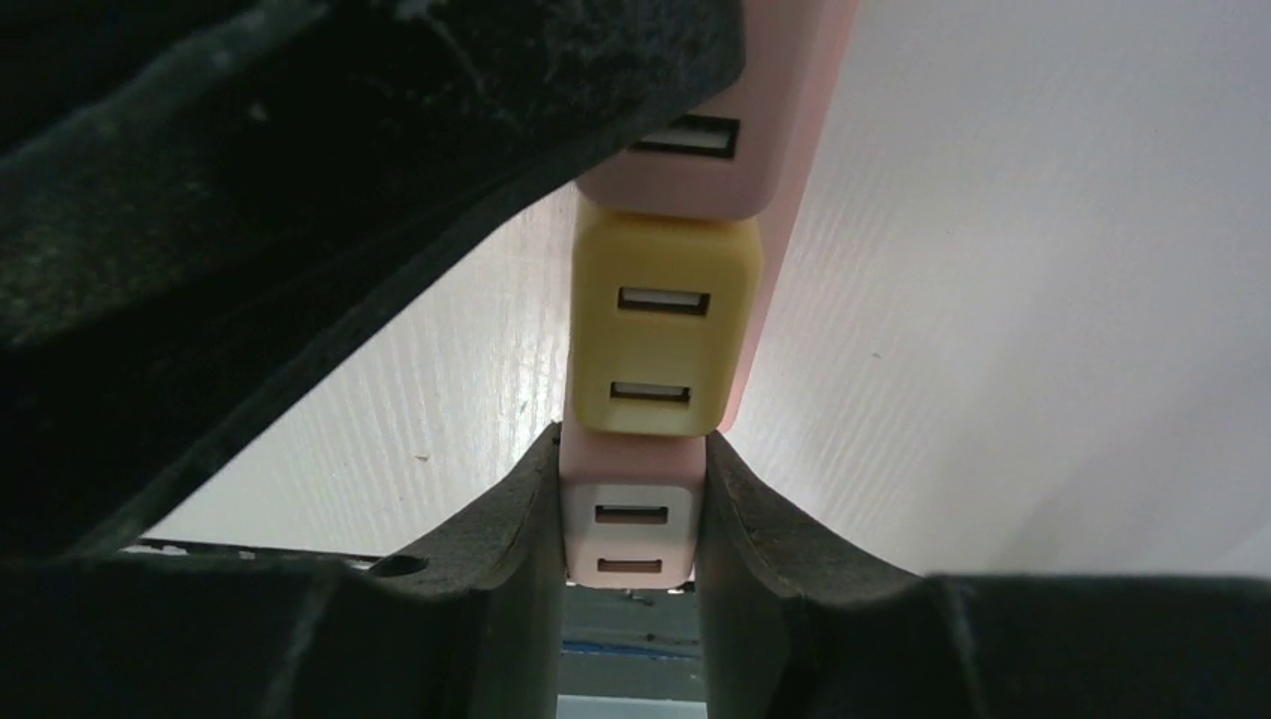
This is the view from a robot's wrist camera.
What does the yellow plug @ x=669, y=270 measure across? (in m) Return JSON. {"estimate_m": 0.024}
